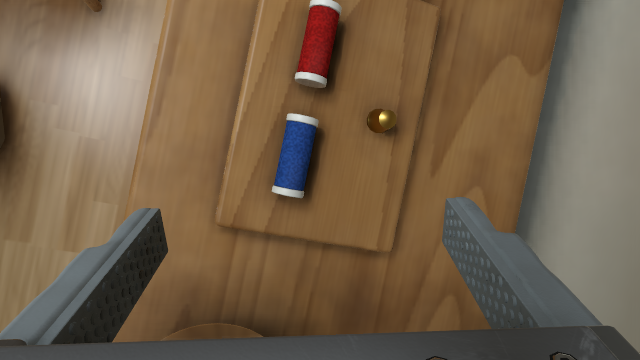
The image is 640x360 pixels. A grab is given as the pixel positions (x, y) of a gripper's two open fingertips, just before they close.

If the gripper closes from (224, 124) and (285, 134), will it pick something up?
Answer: No

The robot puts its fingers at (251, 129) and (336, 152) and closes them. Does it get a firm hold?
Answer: Yes

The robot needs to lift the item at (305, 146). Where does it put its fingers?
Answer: [[262, 149], [320, 161]]

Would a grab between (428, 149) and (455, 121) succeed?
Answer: No

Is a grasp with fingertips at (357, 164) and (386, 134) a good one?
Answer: No

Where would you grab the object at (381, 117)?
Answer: [[374, 95], [382, 145]]

